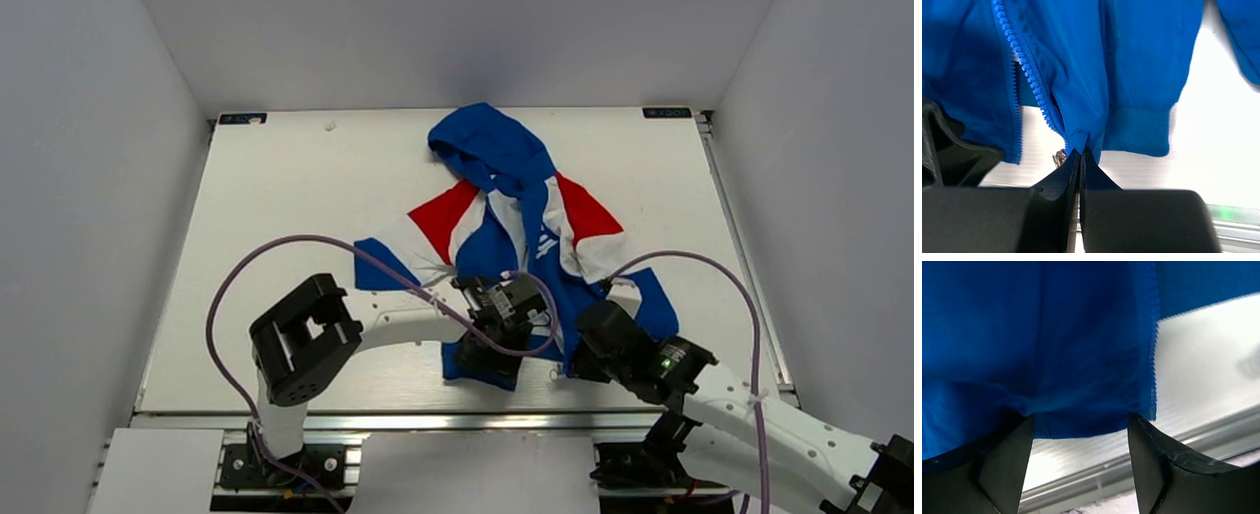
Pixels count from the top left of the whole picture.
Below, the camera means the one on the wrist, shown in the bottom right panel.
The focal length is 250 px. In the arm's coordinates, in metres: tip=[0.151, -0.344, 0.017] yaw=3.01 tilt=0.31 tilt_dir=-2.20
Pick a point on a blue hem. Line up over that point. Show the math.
Blue hem: at (1080, 361)
Spot straight below the gripper: (1079, 417)
Gap right in the image ≈ 0.001 m
Gap up in the image ≈ 0.043 m
Image right, in the arm's axes = (cos(yaw), sin(yaw)) = (cos(3.01), sin(3.01)) = (-0.991, 0.131)
Image up, in the arm's axes = (-sin(yaw), cos(yaw)) = (-0.131, -0.991)
Move = gap right × image right + gap up × image up = 0.001 × (-0.991, 0.131) + 0.043 × (-0.131, -0.991) = (-0.007, -0.042) m
New position = tip + move = (0.151, -0.344) + (-0.007, -0.042) = (0.144, -0.386) m
Length of the move = √((-0.007)² + (-0.042)²) = 0.043 m
Lined up before the move (within 0.02 m)? 0.043 ≥ 0.02, so no
